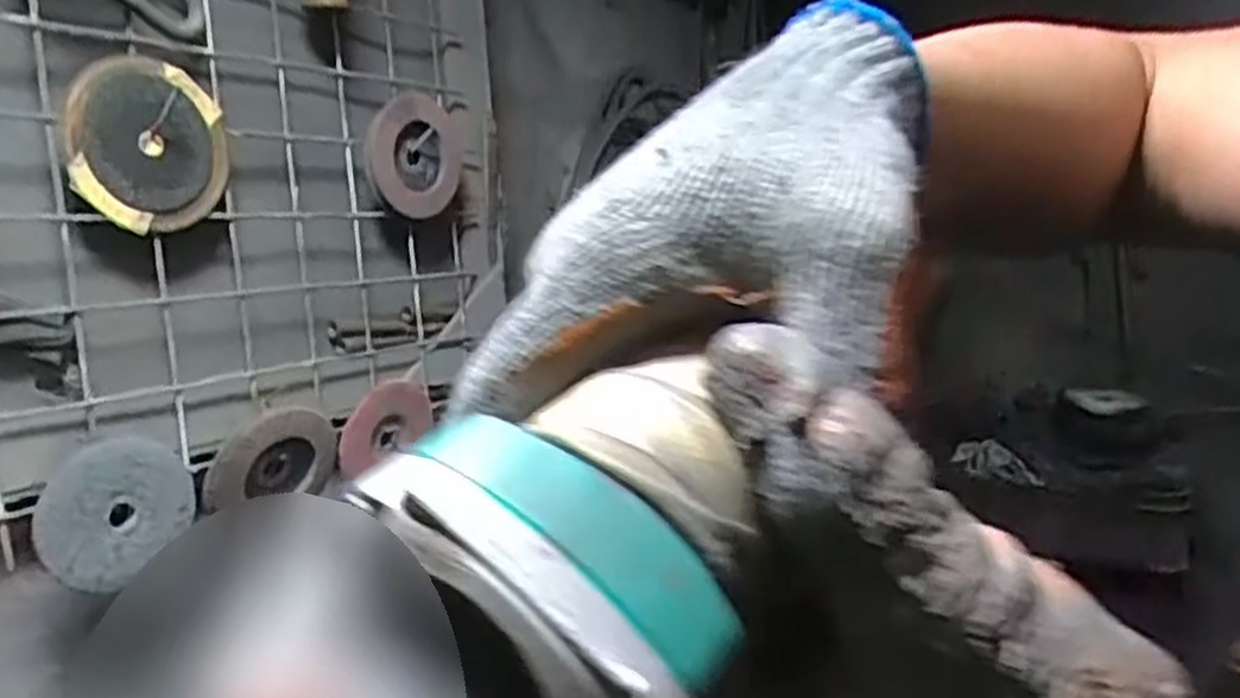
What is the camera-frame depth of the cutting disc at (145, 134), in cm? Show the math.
Opposite edges: (144, 56), (144, 236)
Actual span across the view ~ 10.9 cm
Apparent span = 236 - 56 = 180 px
Focal length ~ 880 px
Distance from the camera = focal length * actual span / apparent span = 880 * 10.9 / 180 = 53.3 cm
